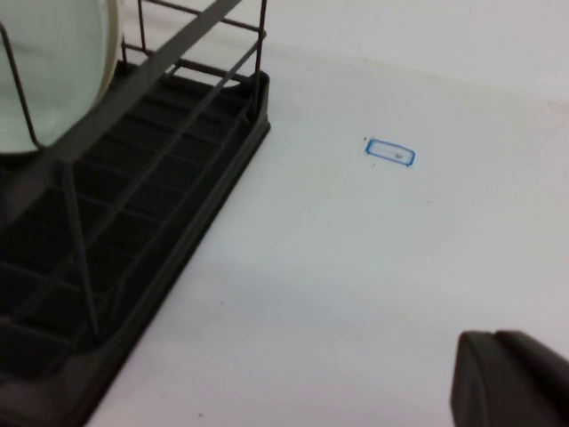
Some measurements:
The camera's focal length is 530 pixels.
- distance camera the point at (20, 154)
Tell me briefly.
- Relative to the camera, the point at (20, 154) sits at a depth of 335 mm.
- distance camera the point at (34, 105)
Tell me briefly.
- Relative to the camera, the point at (34, 105) sits at a depth of 320 mm.
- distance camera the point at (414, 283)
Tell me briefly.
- Relative to the camera, the point at (414, 283) sits at a depth of 350 mm.
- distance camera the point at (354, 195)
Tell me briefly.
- Relative to the camera, the point at (354, 195) sits at a depth of 405 mm.
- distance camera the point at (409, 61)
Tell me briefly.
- Relative to the camera, the point at (409, 61) sits at a depth of 566 mm.
